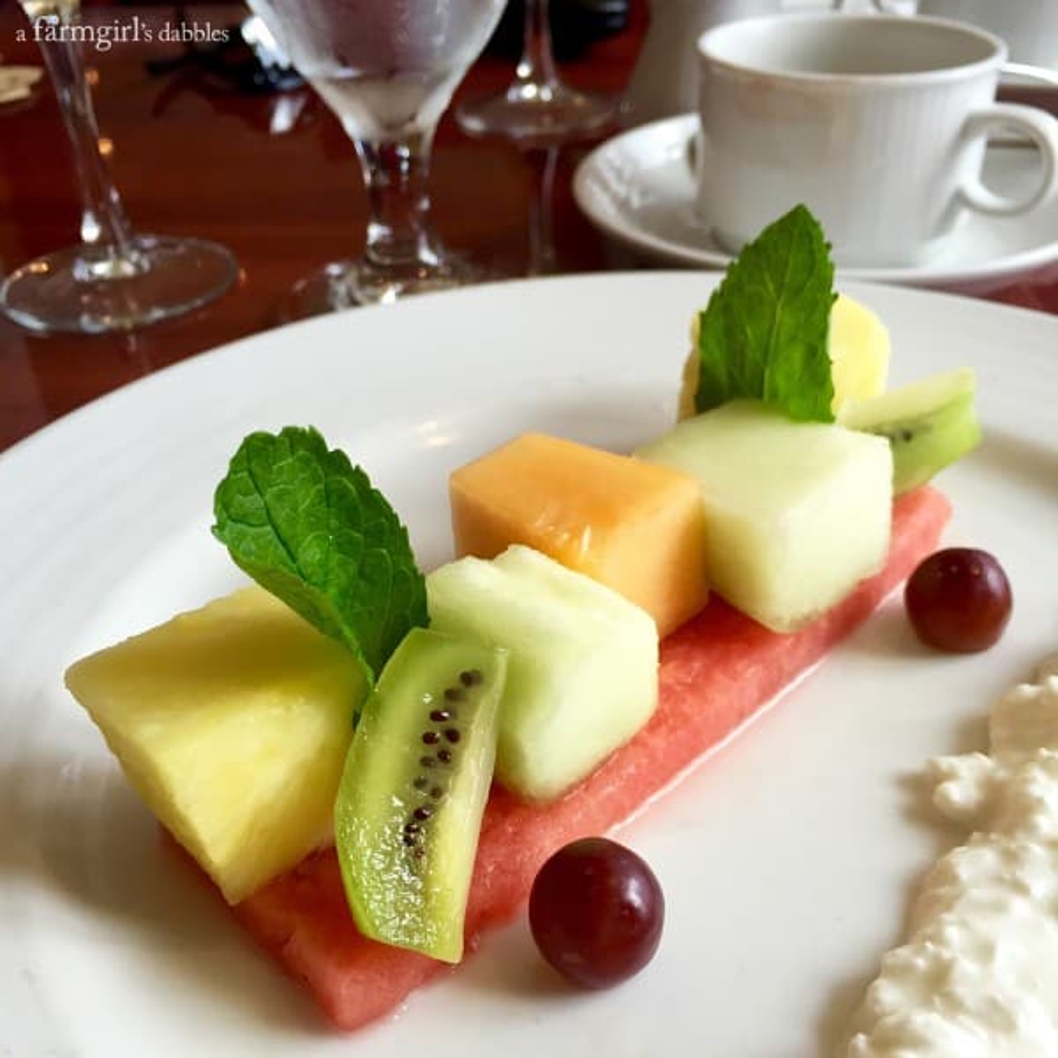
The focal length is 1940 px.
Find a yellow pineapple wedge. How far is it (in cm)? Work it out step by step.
Position in the image: (231, 732)
Opposite edges: (171, 623), (298, 859)
Span in the image = √((298 − 171)² + (859 − 623)²) = 268 px
True span ≈ 4.1 cm
Distance from the camera = focal length × true span ÷ span in the image = 1940 × 4.1 ÷ 268 = 29.7 cm
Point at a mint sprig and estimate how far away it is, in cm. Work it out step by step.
Position in the image: (321, 542)
Opposite edges: (240, 445), (402, 637)
Span in the image = √((402 − 240)² + (637 − 445)²) = 251 px
True span ≈ 4.0 cm
Distance from the camera = focal length × true span ÷ span in the image = 1940 × 4.0 ÷ 251 = 30.9 cm
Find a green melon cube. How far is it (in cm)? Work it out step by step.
Position in the image: (783, 506)
Opposite edges: (695, 417), (857, 581)
Span in the image = √((857 − 695)² + (581 − 417)²) = 231 px
True span ≈ 4.1 cm
Distance from the camera = focal length × true span ÷ span in the image = 1940 × 4.1 ÷ 231 = 34.4 cm
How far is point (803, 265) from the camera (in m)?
0.362
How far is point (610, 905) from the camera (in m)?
0.288
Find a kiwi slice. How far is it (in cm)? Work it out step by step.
Position in the image: (420, 790)
Opposite edges: (399, 946), (445, 635)
Span in the image = √((445 − 399)² + (946 − 635)²) = 314 px
True span ≈ 4.8 cm
Distance from the camera = focal length × true span ÷ span in the image = 1940 × 4.8 ÷ 314 = 29.7 cm
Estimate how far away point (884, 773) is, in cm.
32.6
